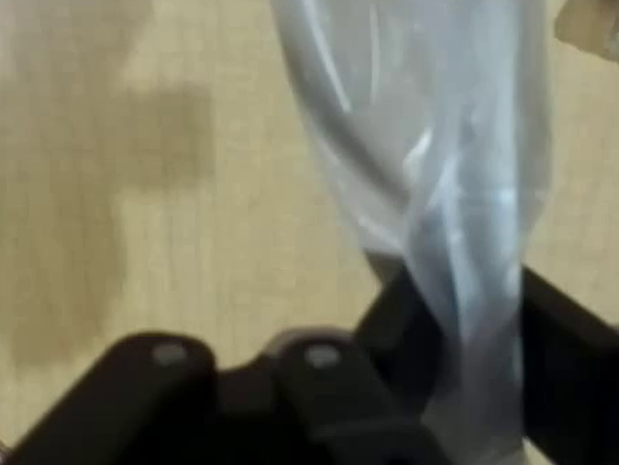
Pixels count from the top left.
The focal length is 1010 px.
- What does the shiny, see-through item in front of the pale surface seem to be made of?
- Clear plastic
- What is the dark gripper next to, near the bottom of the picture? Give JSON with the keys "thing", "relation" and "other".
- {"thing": "dark gripper", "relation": "next to", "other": "translucent plastic item"}
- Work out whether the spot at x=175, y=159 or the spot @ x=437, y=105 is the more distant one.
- The spot at x=175, y=159.
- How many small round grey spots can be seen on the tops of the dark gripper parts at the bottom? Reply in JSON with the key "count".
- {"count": 2}
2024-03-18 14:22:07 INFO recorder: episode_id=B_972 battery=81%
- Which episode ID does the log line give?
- B_972
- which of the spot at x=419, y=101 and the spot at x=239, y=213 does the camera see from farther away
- The spot at x=239, y=213.
